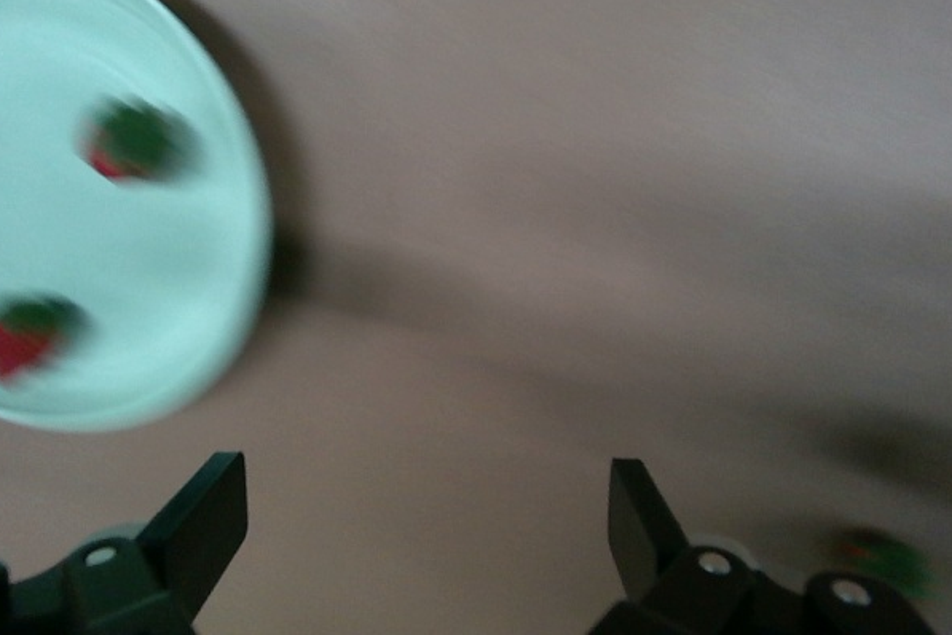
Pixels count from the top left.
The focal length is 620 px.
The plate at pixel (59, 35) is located two hundred twenty-six millimetres from the end effector's fingertips.
